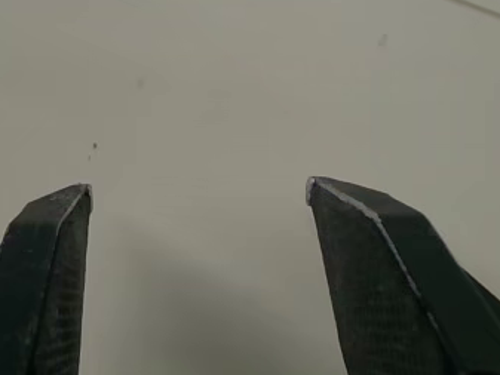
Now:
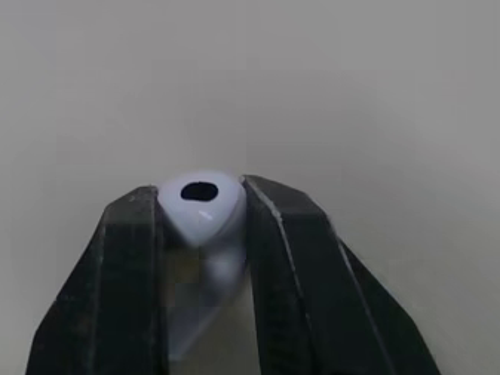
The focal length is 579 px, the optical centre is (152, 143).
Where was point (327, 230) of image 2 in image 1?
on the gripper
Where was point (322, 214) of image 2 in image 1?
on the gripper
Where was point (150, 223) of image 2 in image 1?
on the gripper
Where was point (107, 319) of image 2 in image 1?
on the gripper
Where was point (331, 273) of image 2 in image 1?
on the gripper
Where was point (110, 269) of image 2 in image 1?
on the gripper
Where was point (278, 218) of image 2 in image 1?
on the gripper
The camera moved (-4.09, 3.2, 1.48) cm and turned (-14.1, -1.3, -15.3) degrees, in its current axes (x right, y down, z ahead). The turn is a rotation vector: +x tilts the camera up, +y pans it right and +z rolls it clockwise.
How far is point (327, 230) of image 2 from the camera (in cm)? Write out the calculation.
In image 1: it moves with the camera, so can't triangulate
Depth ≈ 7.4 cm
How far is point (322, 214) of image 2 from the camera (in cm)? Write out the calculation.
In image 1: it moves with the camera, so can't triangulate
Depth ≈ 7.8 cm
